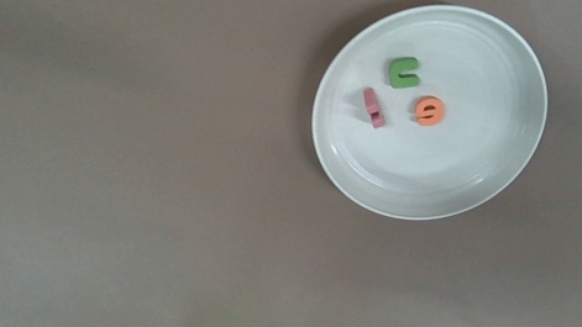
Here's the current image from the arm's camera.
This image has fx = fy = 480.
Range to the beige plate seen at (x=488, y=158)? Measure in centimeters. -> 44 centimeters
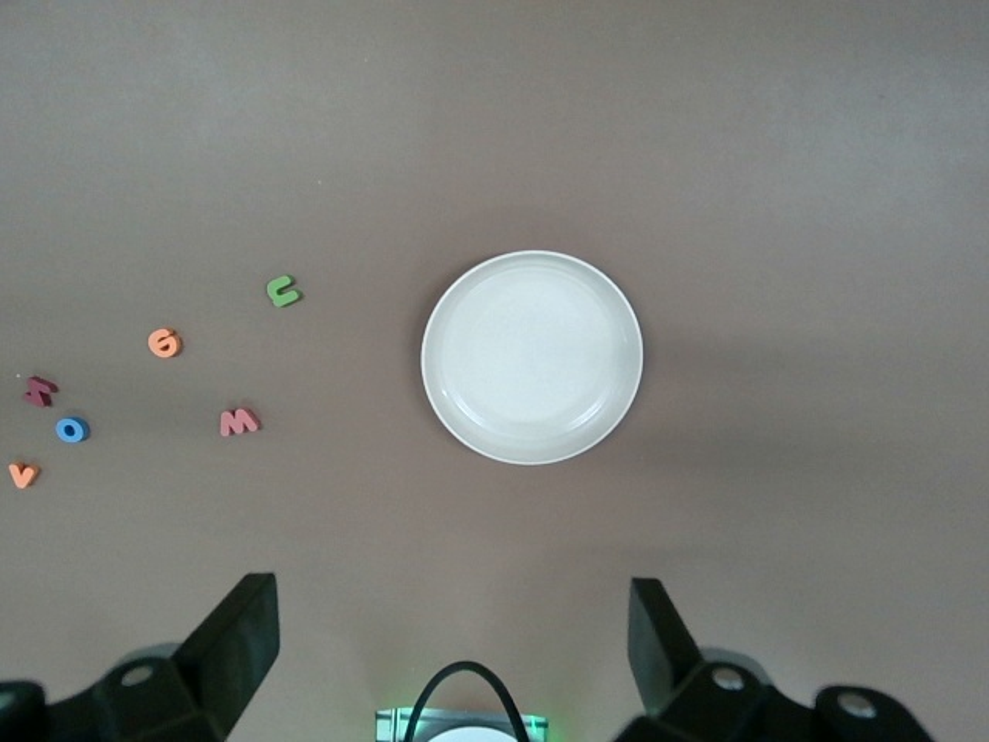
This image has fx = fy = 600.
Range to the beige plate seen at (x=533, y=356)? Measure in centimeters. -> 56 centimeters
